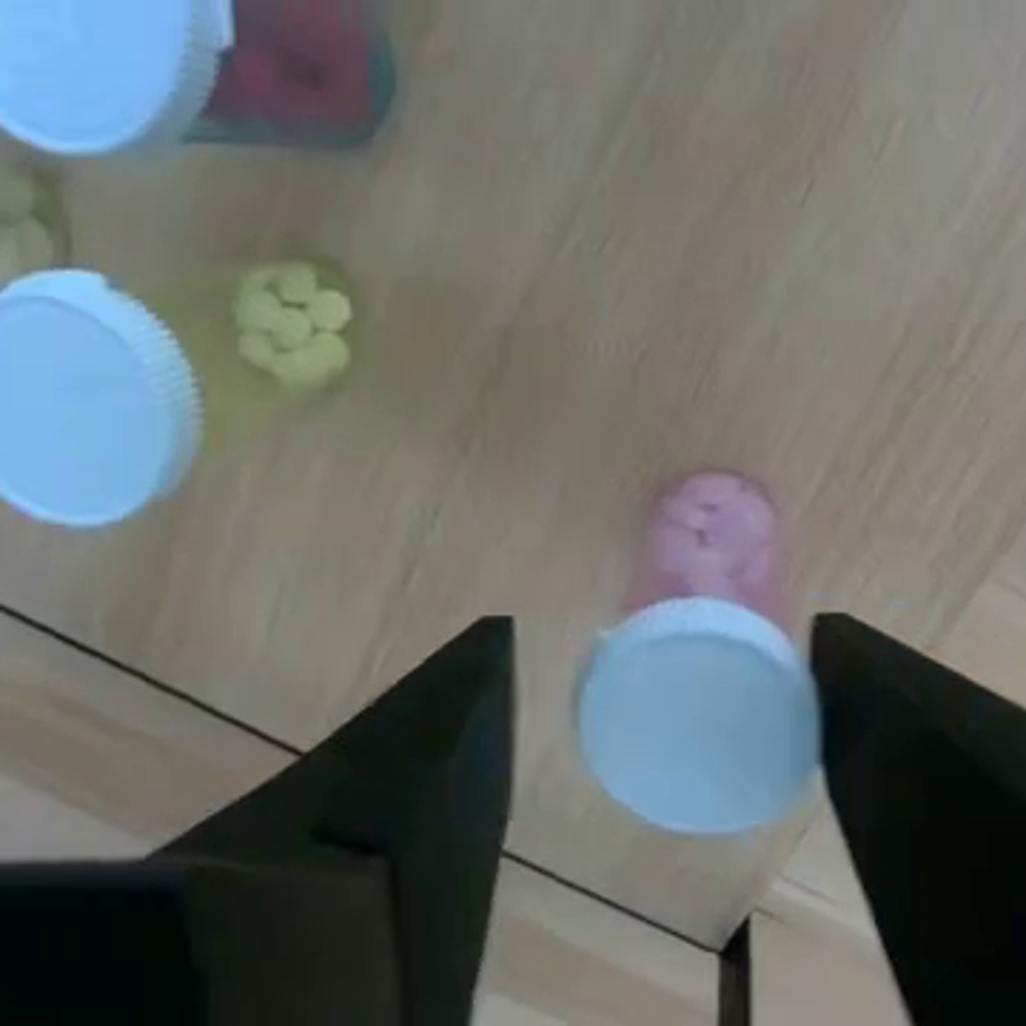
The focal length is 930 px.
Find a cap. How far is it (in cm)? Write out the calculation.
Location: (72, 408)
Edges: (9, 285), (131, 513)
Apparent span = sqrt((131 - 9)**2 + (513 - 285)**2) = 259 px
Real span ~ 2.6 cm
Depth = focal length * real span / apparent span = 930 * 2.6 / 259 = 9.3 cm
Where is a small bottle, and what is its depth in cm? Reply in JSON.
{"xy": [104, 75], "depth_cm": 8.6}
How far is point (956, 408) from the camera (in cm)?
14.6
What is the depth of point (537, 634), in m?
0.17
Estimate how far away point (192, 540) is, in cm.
17.2
